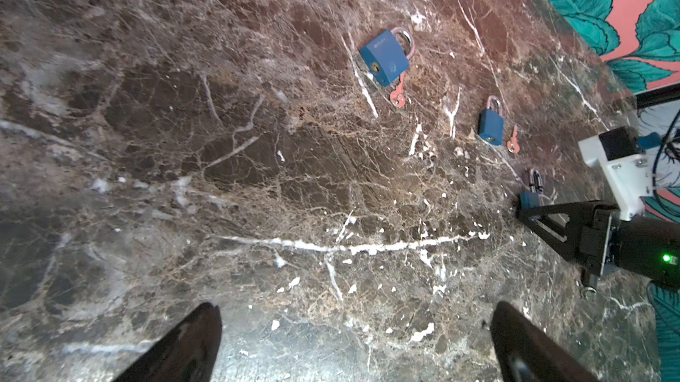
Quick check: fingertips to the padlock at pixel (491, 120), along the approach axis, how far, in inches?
~11.1in

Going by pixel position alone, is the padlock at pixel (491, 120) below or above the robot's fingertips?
Above

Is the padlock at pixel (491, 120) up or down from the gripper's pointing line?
Down

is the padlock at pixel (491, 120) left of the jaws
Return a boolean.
False

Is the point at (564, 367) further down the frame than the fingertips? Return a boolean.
True

